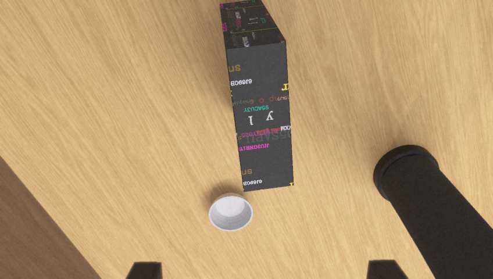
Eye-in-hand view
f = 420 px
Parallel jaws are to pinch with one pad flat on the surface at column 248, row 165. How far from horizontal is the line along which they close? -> 90°.
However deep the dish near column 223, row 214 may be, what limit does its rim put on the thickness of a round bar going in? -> 5.8 centimeters.
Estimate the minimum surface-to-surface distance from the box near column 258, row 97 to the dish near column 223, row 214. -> 11.6 centimeters.
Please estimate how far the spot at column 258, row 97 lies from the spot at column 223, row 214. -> 31.1 centimeters.
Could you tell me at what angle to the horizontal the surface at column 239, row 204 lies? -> 0°.
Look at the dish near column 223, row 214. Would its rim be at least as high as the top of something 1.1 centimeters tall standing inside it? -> Yes.
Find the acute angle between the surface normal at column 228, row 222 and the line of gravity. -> 64°.
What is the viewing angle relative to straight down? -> 29°.
